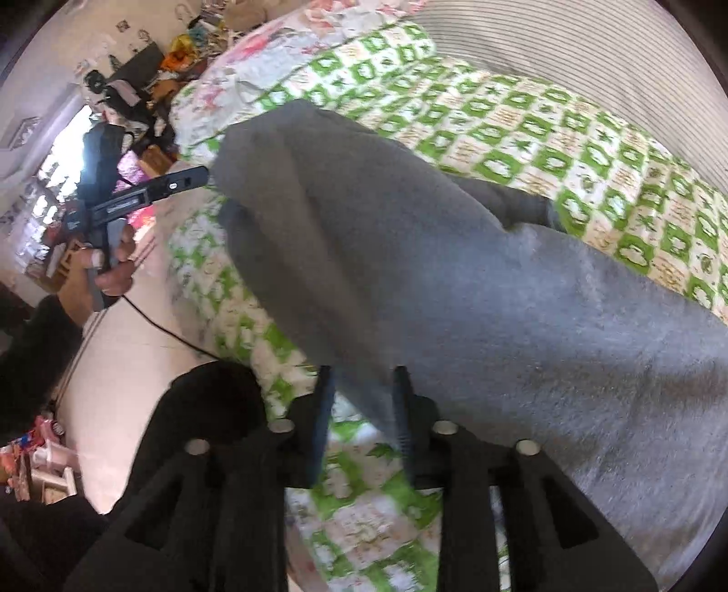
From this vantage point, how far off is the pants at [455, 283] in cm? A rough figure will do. approx. 14 centimetres
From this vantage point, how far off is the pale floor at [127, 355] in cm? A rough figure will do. approx. 109 centimetres
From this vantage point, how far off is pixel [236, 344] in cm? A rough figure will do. approx. 21 centimetres
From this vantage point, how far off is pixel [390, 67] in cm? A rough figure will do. approx. 34 centimetres
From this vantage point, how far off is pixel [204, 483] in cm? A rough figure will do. approx. 5 centimetres
